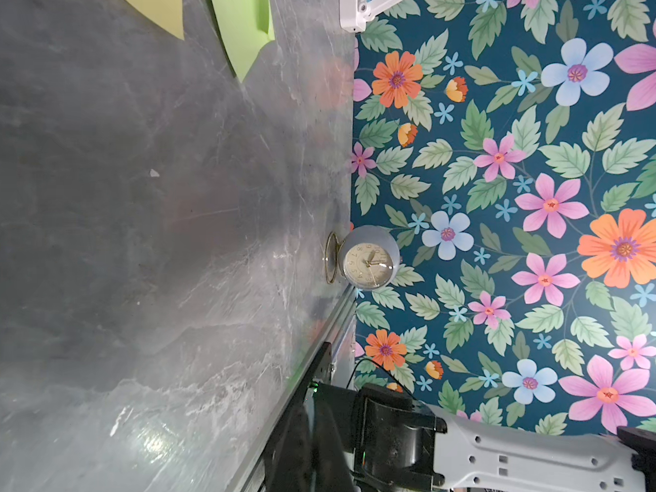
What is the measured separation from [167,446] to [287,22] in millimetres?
314

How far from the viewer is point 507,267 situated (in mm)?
614

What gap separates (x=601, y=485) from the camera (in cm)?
31.3

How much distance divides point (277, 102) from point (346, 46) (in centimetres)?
25.9

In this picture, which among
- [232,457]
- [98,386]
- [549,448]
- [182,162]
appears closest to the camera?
[98,386]

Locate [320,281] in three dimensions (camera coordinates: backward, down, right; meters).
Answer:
(-0.459, 0.046, -0.012)

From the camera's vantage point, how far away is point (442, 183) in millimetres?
608

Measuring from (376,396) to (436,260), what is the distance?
34.4 cm

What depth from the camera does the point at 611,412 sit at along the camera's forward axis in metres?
0.624

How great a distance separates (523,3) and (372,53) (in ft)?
0.777

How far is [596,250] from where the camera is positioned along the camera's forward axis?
1.853 ft

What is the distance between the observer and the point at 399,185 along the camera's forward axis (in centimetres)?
63.2

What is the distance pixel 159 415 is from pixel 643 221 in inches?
27.42

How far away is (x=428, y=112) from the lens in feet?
1.916

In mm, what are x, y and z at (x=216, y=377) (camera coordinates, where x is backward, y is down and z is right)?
(-231, 85, -78)

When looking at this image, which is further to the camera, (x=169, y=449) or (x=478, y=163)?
(x=478, y=163)

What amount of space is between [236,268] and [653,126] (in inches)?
24.95

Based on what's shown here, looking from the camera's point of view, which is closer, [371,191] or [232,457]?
[232,457]

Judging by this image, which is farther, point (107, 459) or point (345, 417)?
point (345, 417)

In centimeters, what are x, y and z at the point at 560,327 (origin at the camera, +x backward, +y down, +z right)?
(-61.1, 13.6, 41.5)

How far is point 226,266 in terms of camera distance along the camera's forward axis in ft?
0.755

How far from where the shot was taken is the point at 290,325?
0.358 meters

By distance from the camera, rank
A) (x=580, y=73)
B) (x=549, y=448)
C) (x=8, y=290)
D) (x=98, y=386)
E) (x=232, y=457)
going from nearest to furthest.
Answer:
1. (x=8, y=290)
2. (x=98, y=386)
3. (x=232, y=457)
4. (x=549, y=448)
5. (x=580, y=73)
